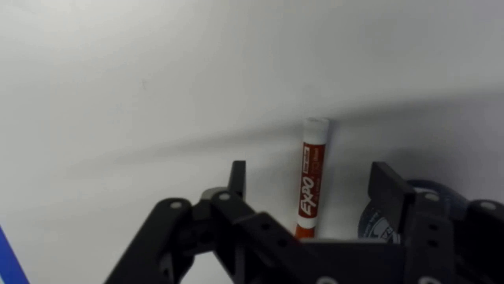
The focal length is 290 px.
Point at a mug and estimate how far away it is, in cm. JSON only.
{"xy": [376, 223], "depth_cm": 21.8}
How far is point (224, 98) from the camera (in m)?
0.224
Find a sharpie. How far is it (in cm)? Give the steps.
Position in the image: (312, 177)
Opposite edges: (301, 177), (321, 179)
Apparent span = sqrt((321 - 301)**2 + (179 - 177)**2) = 20 px
True span ~ 1.6 cm
Depth = focal length * true span / apparent span = 290 * 1.6 / 20 = 23.2 cm
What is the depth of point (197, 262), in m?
0.274
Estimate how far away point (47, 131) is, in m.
0.232
